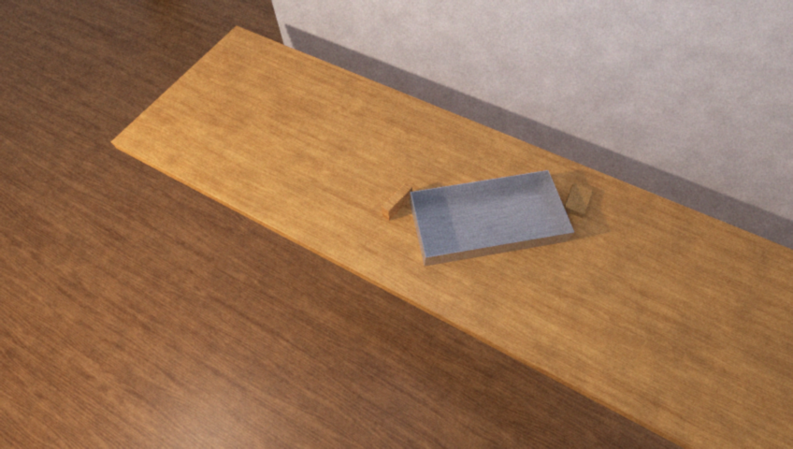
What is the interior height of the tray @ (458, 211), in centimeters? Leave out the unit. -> 4.6
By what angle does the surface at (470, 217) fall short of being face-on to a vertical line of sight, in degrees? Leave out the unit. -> 0
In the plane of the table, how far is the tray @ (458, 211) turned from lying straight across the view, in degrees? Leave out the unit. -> 10
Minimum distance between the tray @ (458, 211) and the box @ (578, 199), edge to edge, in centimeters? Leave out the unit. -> 1.9
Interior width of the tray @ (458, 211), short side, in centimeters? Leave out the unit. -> 16.2
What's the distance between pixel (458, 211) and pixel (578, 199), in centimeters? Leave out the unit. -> 28.0
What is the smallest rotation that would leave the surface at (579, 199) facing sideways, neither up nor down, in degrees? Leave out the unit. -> 90
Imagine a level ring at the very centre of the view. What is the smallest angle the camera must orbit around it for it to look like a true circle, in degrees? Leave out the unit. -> 28
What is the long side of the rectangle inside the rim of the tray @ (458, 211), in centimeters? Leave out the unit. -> 32.5
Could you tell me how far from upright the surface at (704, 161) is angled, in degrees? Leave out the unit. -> 0
